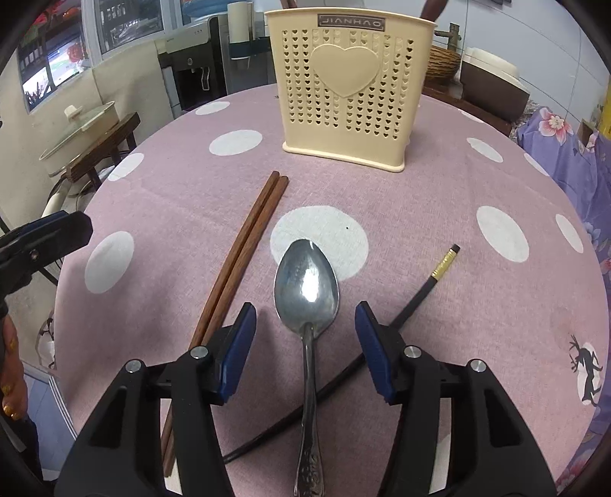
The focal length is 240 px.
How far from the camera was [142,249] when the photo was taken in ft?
0.553

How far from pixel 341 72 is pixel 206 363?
216 millimetres

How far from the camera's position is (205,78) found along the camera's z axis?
2.240 feet

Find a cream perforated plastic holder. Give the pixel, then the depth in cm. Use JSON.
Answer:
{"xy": [347, 99], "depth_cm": 17.7}

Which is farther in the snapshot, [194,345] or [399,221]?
[399,221]

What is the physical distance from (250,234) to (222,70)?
0.836 metres

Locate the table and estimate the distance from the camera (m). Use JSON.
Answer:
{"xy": [439, 306], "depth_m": 0.133}

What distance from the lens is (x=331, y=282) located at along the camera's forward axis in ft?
0.441

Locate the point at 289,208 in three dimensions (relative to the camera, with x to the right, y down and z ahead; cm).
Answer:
(-1.3, -3.2, 19.0)

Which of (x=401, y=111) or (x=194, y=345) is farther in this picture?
(x=401, y=111)

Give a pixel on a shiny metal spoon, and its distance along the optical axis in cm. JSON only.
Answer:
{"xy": [307, 285], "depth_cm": 13.0}

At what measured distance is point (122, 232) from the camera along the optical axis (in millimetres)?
182

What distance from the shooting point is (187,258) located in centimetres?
16.2

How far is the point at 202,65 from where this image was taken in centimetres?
61.8

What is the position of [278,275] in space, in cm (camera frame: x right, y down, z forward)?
(-1.6, 1.7, 13.8)

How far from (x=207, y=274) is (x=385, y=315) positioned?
121mm

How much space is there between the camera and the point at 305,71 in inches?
6.47

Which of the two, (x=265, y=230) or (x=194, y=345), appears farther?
(x=265, y=230)

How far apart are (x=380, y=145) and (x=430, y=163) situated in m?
0.079

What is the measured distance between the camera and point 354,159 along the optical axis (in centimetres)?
22.5
